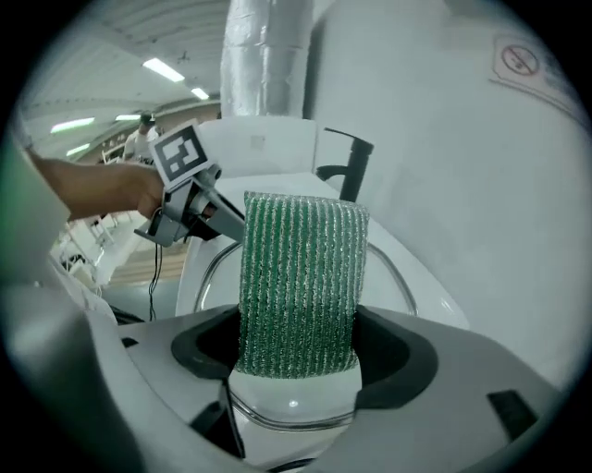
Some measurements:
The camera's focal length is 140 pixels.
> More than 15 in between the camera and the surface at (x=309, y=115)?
Yes
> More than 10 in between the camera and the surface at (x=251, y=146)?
Yes
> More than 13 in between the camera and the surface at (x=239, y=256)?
No
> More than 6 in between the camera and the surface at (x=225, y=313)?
No
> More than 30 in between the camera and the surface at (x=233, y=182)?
No
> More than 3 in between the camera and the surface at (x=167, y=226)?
Yes
